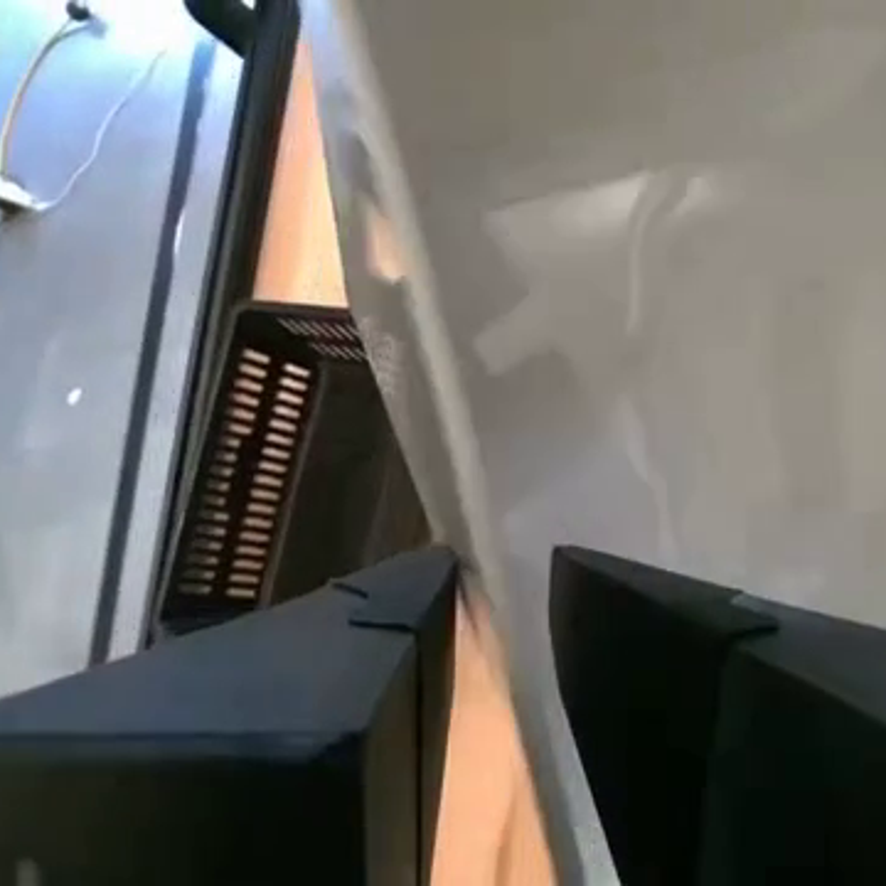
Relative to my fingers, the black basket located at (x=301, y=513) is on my left.
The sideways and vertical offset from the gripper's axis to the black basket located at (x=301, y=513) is 0.076m left and 0.103m down.
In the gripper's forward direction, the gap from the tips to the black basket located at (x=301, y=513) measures 0.253m.
